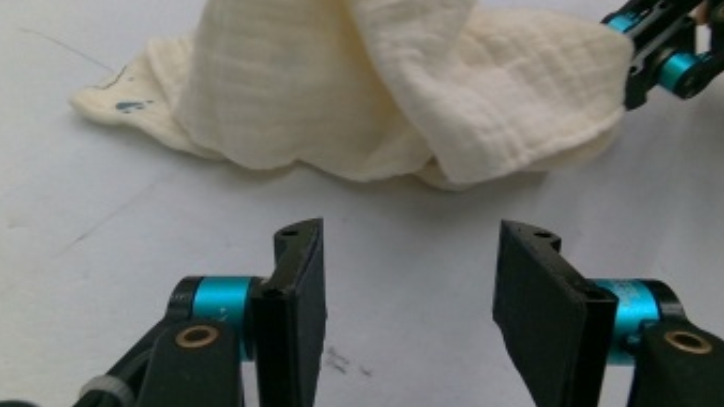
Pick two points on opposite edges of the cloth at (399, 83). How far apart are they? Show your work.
Physical size ≈ 23.0 cm
Opposite edges: (103, 83), (624, 83)
Apparent size = 624 - 103 = 521 px
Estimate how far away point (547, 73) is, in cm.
17.2
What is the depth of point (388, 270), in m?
0.173
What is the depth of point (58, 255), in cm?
16.0
